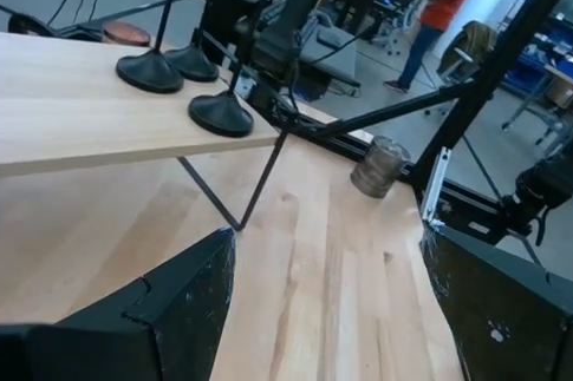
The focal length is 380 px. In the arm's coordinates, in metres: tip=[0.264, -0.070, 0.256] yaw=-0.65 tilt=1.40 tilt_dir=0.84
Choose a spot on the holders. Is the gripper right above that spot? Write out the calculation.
Holders: at (194, 65)
Going straight down, the gripper lands: below the picture
Gap right in the picture ~ -0.092 m
Gap up in the picture ~ 0.361 m
Picture right, in the arm's axes = (cos(yaw), sin(yaw)) = (cos(-0.65), sin(-0.65)) = (0.796, -0.605)
Picture up, in the arm's axes = (-sin(yaw), cos(yaw)) = (0.605, 0.796)
Move = gap right * picture right + gap up * picture up = -0.092 * (0.796, -0.605) + 0.361 * (0.605, 0.796) = (0.145, 0.343) m
New position = tip + move = (0.264, -0.070) + (0.145, 0.343) = (0.409, 0.273) m
Length of the move = sqrt(0.145**2 + 0.343**2) = 0.372 m
Lined up (within 0.02 m)? 0.372 >= 0.02, so no
